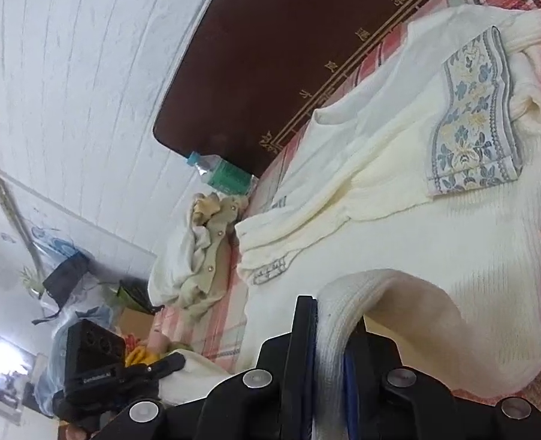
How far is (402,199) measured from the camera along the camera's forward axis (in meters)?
0.266

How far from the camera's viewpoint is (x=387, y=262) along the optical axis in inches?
10.14

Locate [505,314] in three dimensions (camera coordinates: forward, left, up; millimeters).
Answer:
(145, -109, -46)

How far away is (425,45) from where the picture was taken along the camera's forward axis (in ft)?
1.028

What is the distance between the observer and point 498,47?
0.601 feet

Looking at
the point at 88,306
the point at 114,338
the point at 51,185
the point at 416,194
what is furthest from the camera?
the point at 88,306

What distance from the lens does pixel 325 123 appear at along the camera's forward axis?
47.4 centimetres

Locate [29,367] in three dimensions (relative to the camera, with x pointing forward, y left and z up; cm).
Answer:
(204.6, 173.0, -101.1)

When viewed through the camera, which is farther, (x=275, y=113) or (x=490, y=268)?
(x=275, y=113)

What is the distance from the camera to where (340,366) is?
0.093 meters

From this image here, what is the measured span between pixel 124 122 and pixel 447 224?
758 mm

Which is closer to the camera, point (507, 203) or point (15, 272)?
point (507, 203)

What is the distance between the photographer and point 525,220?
154mm

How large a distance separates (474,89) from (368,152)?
0.355 feet

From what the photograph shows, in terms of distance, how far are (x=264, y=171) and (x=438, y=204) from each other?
51.8 centimetres

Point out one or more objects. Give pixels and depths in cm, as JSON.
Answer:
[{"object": "bottle", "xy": [222, 174], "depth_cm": 75.8}]

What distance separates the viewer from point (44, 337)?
215.9cm

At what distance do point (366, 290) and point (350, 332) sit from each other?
15 mm
